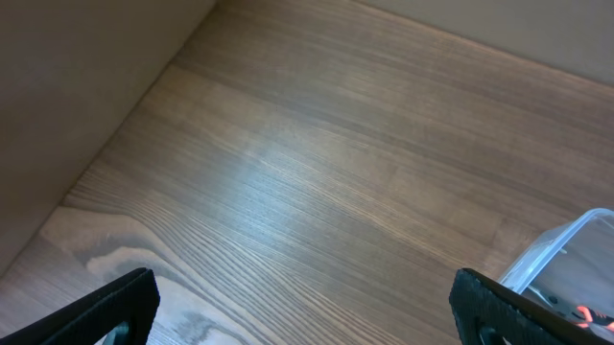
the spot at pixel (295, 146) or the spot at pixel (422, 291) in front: the spot at pixel (422, 291)
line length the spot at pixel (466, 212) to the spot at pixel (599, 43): 12.5 in
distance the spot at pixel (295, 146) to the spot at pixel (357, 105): 4.9 in
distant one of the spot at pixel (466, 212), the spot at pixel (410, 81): the spot at pixel (410, 81)
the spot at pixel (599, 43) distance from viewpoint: 17.9 in
